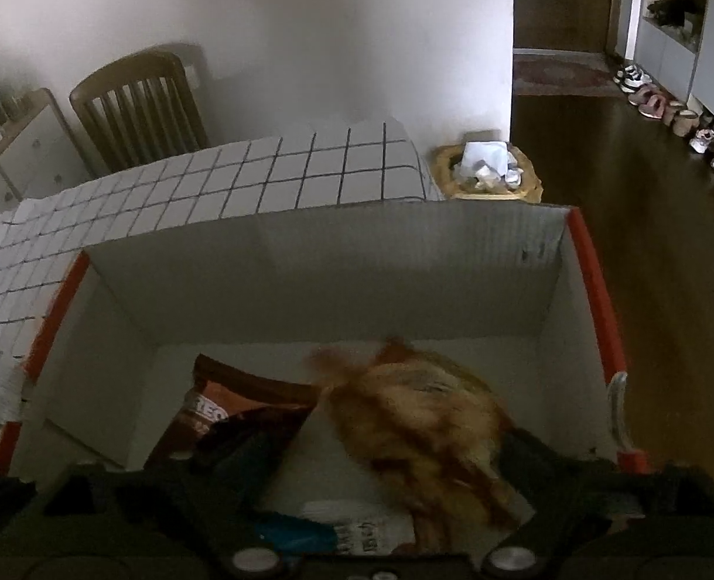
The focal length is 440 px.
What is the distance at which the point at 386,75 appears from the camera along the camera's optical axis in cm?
101.5

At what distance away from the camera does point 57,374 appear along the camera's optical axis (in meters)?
0.198

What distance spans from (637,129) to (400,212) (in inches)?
83.69

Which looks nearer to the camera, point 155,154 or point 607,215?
point 155,154

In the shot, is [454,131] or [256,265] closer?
[256,265]

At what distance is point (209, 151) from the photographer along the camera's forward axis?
481 mm

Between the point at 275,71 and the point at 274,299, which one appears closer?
the point at 274,299

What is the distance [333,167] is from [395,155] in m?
0.060

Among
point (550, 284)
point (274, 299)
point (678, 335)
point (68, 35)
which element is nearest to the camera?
point (550, 284)

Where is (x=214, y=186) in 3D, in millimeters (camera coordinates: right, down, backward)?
(-148, -109, -429)

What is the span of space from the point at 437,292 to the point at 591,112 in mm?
2117

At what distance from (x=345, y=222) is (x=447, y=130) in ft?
3.448

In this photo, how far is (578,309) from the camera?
16.5cm

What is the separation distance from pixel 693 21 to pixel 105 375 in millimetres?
2561

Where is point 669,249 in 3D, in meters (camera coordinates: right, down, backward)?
(1.059, -0.166, -1.212)

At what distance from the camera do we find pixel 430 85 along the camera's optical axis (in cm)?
103.3

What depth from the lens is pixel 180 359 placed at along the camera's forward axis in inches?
11.46

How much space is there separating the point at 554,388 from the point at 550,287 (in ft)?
0.177

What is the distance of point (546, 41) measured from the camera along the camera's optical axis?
2203 mm

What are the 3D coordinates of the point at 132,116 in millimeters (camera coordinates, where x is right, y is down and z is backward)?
(-640, -503, -1053)

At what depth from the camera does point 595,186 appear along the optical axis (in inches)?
57.30

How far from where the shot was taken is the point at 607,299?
0.480ft

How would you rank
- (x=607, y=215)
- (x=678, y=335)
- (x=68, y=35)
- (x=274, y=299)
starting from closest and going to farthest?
(x=274, y=299) < (x=68, y=35) < (x=678, y=335) < (x=607, y=215)
